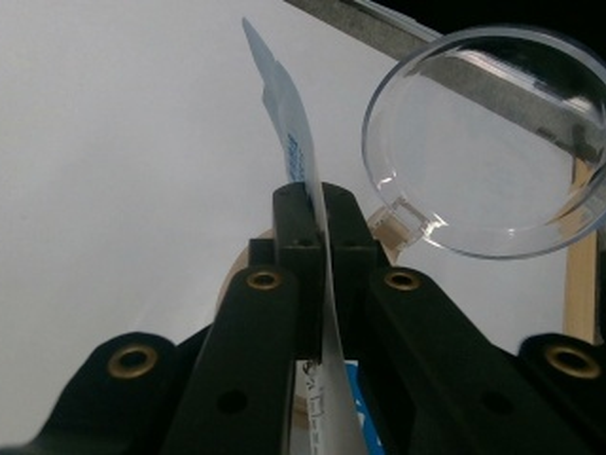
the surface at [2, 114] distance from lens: 24 cm
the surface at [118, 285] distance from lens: 22 cm
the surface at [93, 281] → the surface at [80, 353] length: 4 cm
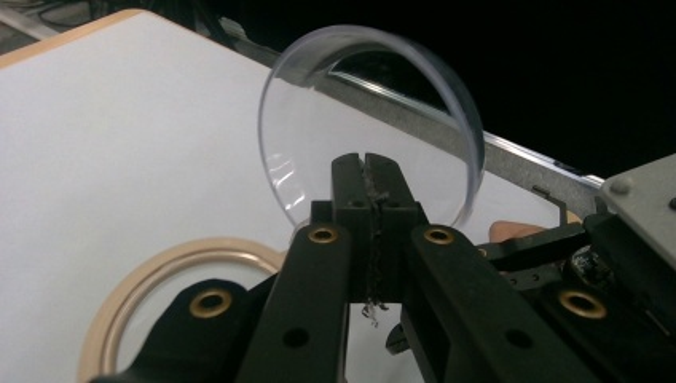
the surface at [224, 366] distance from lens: 5 cm
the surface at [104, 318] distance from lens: 11 cm
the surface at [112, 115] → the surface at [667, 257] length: 36 cm
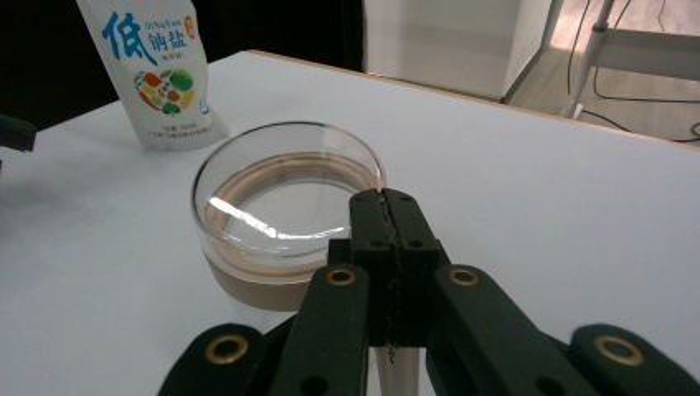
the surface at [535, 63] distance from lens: 211 cm
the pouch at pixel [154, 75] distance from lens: 32 cm
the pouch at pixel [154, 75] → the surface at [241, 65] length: 25 cm
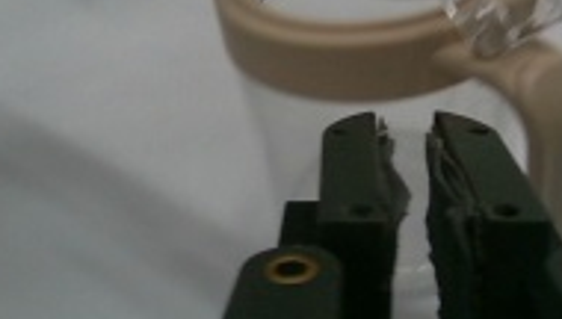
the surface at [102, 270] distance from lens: 23 cm
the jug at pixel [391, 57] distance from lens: 13 cm
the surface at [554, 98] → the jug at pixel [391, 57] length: 3 cm
